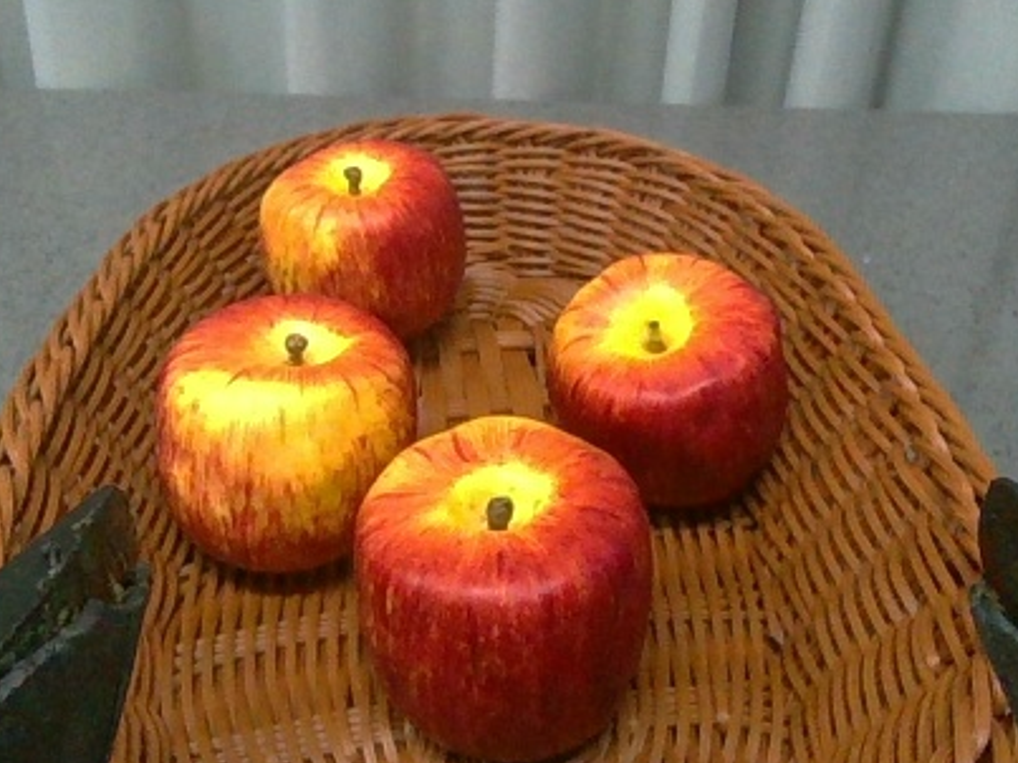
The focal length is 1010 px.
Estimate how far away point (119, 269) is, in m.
0.314
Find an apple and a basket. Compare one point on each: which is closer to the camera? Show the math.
Apple: pixel (501, 549), depth ≈ 20.3 cm
Basket: pixel (814, 723), depth ≈ 22.8 cm
Depths: 20.3 < 22.8
Closer: apple
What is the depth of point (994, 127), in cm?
61.6
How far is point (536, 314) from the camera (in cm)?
39.2
